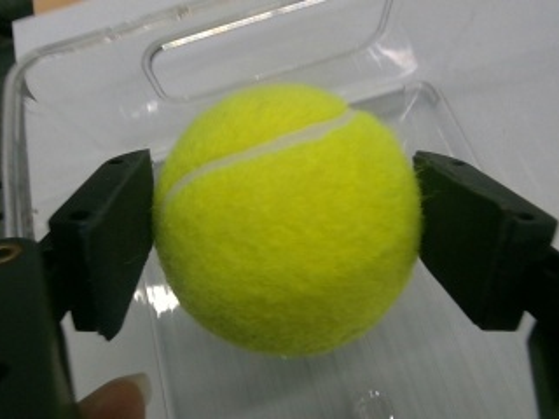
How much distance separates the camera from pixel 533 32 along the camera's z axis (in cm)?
19.1

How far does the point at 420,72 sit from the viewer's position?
188 millimetres

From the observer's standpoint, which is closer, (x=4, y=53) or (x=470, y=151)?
(x=470, y=151)

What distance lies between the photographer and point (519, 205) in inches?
3.23

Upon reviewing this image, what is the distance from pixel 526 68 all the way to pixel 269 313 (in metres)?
0.181

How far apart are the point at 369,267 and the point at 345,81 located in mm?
131

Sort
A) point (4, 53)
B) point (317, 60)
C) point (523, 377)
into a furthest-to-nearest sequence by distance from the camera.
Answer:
point (4, 53) > point (317, 60) > point (523, 377)

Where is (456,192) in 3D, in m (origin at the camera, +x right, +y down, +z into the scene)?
(0.042, -0.004, 0.092)

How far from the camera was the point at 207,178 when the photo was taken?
0.268ft

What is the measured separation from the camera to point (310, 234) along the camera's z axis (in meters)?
0.078

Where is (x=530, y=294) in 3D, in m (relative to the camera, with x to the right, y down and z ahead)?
(0.053, 0.018, 0.083)

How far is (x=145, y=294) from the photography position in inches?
6.24

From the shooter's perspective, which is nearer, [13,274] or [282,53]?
[13,274]

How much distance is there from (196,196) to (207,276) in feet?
0.058

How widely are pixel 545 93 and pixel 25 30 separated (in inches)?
10.94

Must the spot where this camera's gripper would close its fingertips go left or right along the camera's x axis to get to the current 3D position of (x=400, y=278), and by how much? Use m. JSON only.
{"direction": "right", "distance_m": 0.030}

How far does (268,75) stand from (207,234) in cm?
13.3

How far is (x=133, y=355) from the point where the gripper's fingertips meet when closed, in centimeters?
9.5

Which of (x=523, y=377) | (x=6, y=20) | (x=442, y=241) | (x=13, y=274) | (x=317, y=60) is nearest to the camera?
(x=13, y=274)

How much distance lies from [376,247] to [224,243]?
3.2cm

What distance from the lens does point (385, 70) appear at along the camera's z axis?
0.190m

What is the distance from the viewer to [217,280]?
0.081 metres

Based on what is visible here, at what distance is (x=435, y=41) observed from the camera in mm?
194

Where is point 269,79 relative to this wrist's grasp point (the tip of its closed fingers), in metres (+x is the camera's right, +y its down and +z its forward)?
(-0.003, -0.061, 0.083)

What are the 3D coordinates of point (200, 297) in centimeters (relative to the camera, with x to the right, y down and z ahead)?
(-1.8, 2.0, 8.4)

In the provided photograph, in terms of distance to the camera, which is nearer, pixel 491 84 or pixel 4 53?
pixel 491 84

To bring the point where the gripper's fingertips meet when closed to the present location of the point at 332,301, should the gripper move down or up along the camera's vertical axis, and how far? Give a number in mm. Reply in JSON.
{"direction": "down", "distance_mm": 24}
